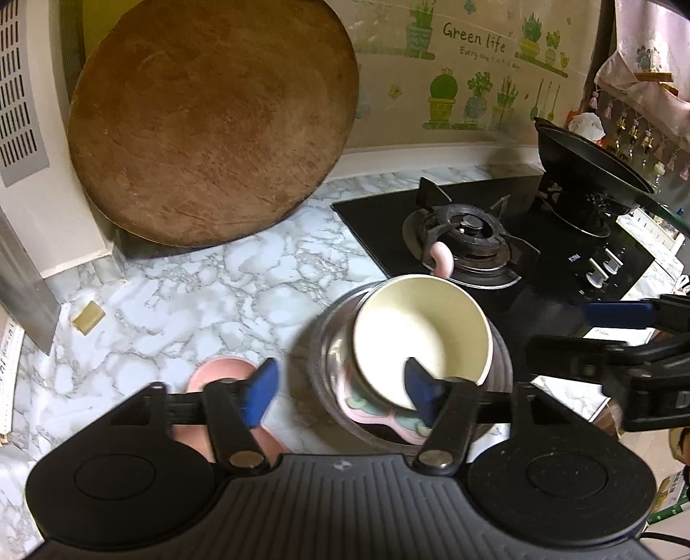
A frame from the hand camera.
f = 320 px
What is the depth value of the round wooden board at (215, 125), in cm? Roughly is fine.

33

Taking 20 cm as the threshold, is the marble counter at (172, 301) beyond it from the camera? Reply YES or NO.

YES

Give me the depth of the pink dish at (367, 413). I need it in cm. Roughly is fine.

24

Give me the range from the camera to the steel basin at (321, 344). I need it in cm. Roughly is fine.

27

